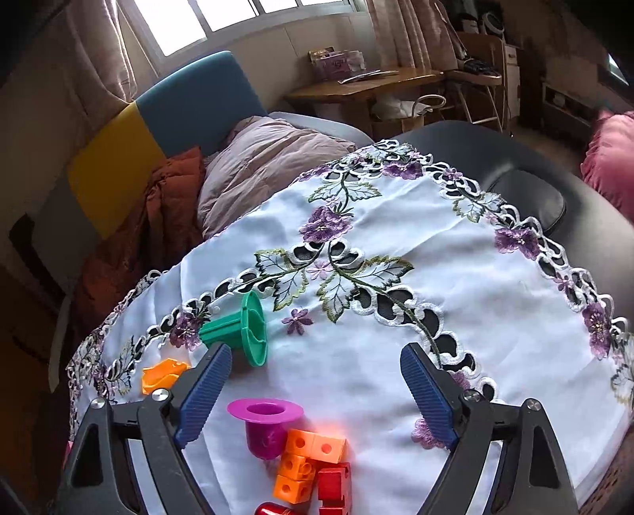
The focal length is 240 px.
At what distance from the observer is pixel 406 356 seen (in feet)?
0.359

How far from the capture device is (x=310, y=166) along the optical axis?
0.419 metres

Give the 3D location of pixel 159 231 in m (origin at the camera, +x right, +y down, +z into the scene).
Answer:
(-0.364, -0.108, 0.479)

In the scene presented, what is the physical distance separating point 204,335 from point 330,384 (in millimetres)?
124

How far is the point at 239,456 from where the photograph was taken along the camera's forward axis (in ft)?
0.528

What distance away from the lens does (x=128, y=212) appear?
0.610 meters

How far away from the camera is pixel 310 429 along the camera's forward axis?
0.165 m

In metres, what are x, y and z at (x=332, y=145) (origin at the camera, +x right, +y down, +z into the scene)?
(0.034, -0.264, 0.436)

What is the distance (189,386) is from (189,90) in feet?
2.917

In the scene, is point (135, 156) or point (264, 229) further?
point (135, 156)

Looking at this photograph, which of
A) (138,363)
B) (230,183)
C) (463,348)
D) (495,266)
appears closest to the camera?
(463,348)

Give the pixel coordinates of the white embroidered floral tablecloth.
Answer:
(396,356)

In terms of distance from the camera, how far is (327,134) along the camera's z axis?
479 millimetres

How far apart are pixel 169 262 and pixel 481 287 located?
23.10 inches

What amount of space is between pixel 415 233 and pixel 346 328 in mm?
125

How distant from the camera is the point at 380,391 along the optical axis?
0.166m

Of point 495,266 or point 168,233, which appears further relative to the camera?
point 168,233

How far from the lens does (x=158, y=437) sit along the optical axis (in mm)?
48

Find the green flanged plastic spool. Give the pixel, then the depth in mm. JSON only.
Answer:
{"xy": [241, 330], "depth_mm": 197}
